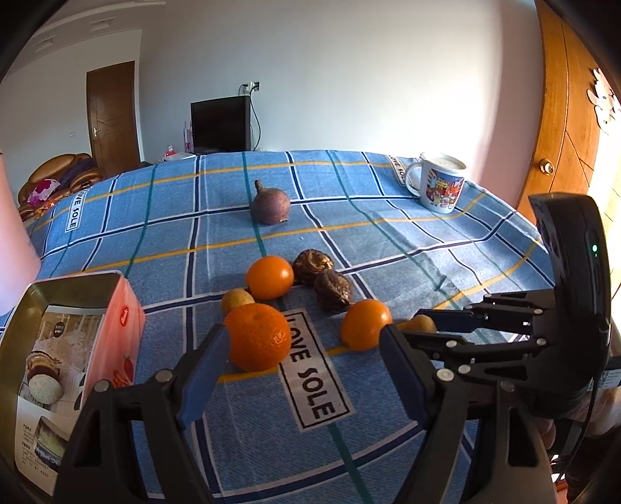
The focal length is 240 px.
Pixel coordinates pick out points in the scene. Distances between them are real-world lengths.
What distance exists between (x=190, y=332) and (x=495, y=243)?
44.6 cm

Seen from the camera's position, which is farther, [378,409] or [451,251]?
[451,251]

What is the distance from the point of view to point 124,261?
0.715 feet

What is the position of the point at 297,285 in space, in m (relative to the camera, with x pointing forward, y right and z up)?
(0.213, -0.006, -0.019)

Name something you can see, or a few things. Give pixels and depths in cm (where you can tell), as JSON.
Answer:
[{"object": "open pink tin box", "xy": [73, 341]}, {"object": "large orange", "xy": [257, 336], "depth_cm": 13.3}, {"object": "printed mug", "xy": [440, 186], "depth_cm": 34.9}, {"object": "purple fruit", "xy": [269, 205], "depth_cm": 27.4}, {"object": "small yellow fruit", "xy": [236, 300]}, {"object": "blue checked tablecloth", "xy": [388, 240], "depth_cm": 28.1}]

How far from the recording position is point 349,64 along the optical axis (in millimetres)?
901

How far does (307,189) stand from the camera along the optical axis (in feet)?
1.180

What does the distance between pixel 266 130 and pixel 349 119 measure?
0.646 meters

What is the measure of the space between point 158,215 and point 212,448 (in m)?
0.296

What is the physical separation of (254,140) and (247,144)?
0.154 m

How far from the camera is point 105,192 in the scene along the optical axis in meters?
0.274

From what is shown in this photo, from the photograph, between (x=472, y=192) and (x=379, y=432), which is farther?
(x=472, y=192)

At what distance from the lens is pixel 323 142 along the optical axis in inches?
49.47

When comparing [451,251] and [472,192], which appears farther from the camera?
[472,192]

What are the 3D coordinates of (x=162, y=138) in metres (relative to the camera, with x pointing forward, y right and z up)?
(2.478, -1.934, 1.733)

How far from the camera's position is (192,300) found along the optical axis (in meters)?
0.187

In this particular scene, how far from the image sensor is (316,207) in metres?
0.342

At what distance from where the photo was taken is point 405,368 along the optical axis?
80 millimetres
